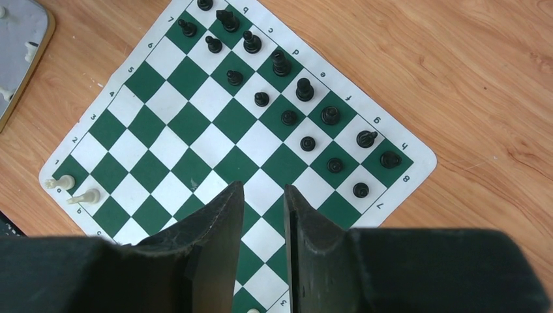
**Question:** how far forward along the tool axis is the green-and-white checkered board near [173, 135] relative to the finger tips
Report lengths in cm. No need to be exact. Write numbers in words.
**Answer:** Fourteen centimetres.

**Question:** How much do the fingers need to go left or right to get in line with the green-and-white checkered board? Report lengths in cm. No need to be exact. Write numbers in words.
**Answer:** Left: eleven centimetres.

